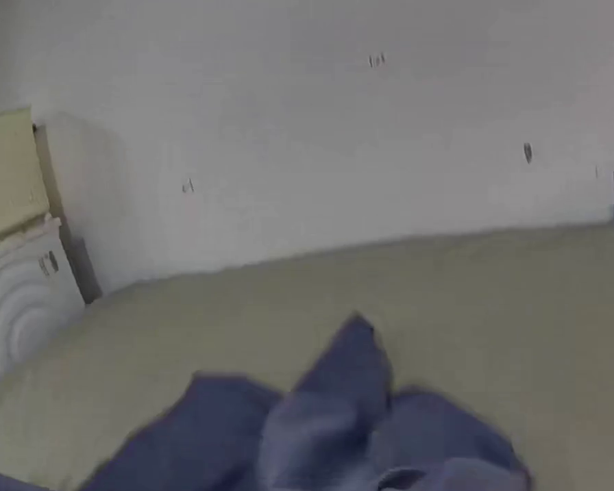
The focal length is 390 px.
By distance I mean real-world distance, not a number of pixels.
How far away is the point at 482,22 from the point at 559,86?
24.2 cm

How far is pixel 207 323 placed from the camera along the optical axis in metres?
0.721

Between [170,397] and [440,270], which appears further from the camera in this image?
[440,270]

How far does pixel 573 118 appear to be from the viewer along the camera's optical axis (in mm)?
769

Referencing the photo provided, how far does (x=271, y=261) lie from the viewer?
3.551ft

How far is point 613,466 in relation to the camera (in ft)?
0.567

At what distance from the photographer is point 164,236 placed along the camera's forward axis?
1.332 meters

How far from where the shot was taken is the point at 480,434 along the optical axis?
22.5 centimetres

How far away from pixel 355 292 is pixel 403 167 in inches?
17.58

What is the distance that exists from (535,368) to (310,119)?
87.6 centimetres

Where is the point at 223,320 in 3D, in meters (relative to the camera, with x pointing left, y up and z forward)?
(0.156, -0.128, 0.711)

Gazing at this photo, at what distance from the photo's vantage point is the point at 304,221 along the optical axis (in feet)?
3.656

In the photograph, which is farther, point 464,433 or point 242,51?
point 242,51

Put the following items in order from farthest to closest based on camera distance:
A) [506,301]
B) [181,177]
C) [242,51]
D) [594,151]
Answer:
[181,177] > [242,51] > [594,151] > [506,301]

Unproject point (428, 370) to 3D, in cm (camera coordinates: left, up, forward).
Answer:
(-12.0, -12.6, 36.4)

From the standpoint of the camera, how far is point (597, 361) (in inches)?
11.13

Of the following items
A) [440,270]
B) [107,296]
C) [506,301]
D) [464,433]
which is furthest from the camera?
[107,296]

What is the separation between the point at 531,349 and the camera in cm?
34.1

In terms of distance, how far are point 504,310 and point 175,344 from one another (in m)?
0.536

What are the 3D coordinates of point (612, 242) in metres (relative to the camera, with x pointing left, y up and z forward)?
(-0.571, 0.039, 0.589)

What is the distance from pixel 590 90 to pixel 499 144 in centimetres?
27.0

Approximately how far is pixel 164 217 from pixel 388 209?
75.6 centimetres

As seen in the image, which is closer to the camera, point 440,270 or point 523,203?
point 440,270
